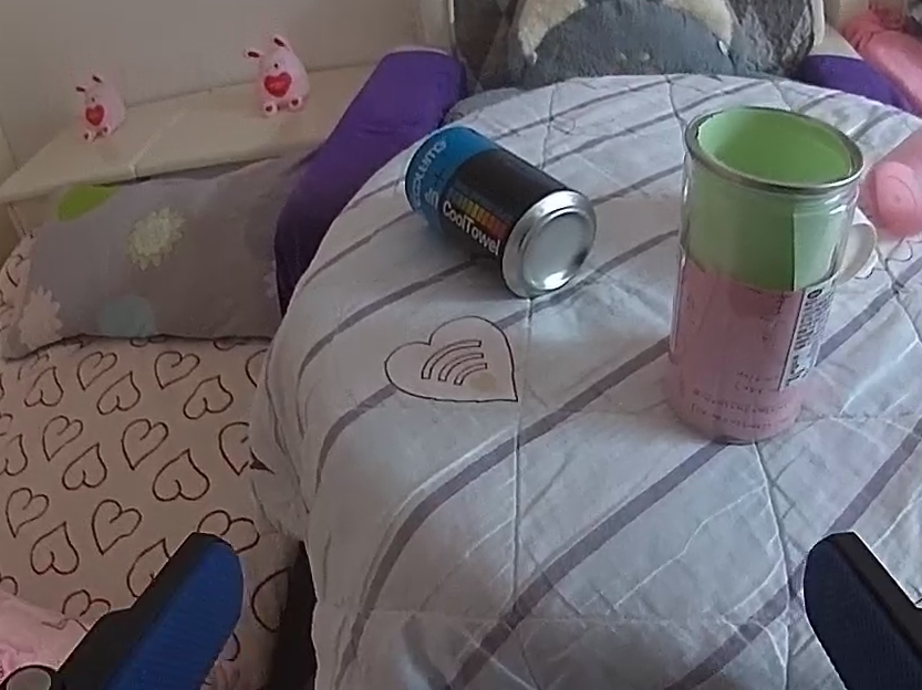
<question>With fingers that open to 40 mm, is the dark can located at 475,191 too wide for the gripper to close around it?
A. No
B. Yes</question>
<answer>B</answer>
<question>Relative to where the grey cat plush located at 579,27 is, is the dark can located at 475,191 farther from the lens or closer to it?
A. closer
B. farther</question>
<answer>A</answer>
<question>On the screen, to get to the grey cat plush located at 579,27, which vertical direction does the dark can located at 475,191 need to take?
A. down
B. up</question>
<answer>B</answer>
